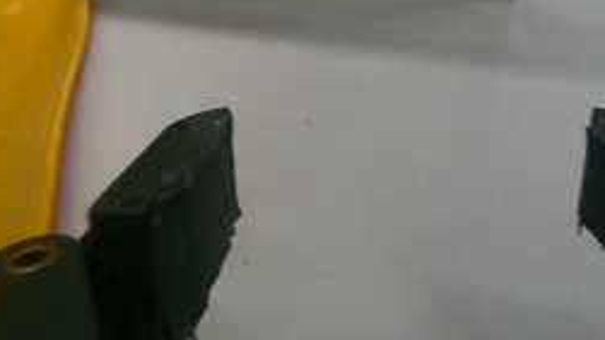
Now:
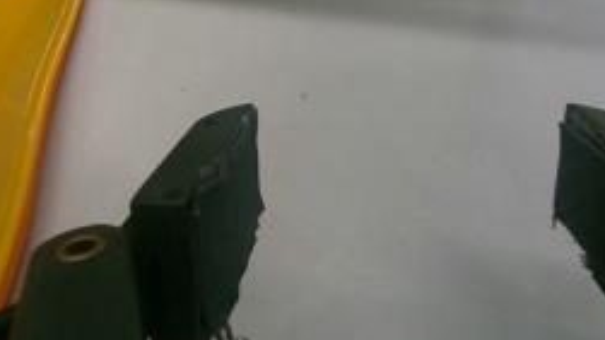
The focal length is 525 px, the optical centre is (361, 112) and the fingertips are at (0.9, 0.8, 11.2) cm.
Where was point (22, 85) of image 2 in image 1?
[38, 114]
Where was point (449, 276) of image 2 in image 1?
[450, 294]
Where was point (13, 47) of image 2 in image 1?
[25, 76]
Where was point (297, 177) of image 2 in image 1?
[300, 200]
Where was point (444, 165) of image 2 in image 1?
[442, 187]
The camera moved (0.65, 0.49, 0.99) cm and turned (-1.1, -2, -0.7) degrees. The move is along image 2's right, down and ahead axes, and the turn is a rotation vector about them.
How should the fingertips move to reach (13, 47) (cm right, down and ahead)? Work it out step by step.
Match in image 1: (25, 76)
Lens distortion: small
Corrected for the turn = (25, 76) rotated by (1.1, 2, 0.7) degrees = (50, 63)
Shift in x = 50 − 13 = 37 px
Pixels from centre = 50 − 361 = -311 px
Depth = (focal length × move right − pixels from centre × move ahead) / shift = (525 × 0.65 − (-311) × 0.99) / 37 = (341.25 − (-307.89)) / 37 = 649.14 / 37 = 17.5 cm
Right of the camera = (x − centre x) × depth / focal length = (13 − 361) × 17.5 / 525 = -11.6 cm
Down from the camera = (y − centre y) × depth / focal length = (47 − 112) × 17.5 / 525 = -2.2 cm
From the fingertips = (right, down, depth) − fingertips = (-11.6, -2.2, 17.5) − (0.9, 0.8, 11.2) = (-12.5, -3.0, 6.3) cm
Between the fingers? no
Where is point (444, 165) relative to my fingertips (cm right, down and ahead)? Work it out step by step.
Match in image 1: (442, 187)
Lens distortion: small
Corrected for the turn = (442, 187) rotated by (1.1, 2, 0.7) degrees = (460, 178)
Shift in x = 460 − 444 = 16 px
Pixels from centre = 460 − 361 = 99 px
Depth = (focal length × move right − pixels from centre × move ahead) / shift = (525 × 0.65 − 99 × 0.99) / 16 = (341.25 − 98.01) / 16 = 243.24 / 16 = 15.2 cm
Right of the camera = (x − centre x) × depth / focal length = (444 − 361) × 15.2 / 525 = 2.4 cm
Down from the camera = (y − centre y) × depth / focal length = (165 − 112) × 15.2 / 525 = 1.5 cm
From the fingertips = (right, down, depth) − fingertips = (2.4, 1.5, 15.2) − (0.9, 0.8, 11.2) = (1.5, 0.7, 4.0) cm
Between the fingers? no
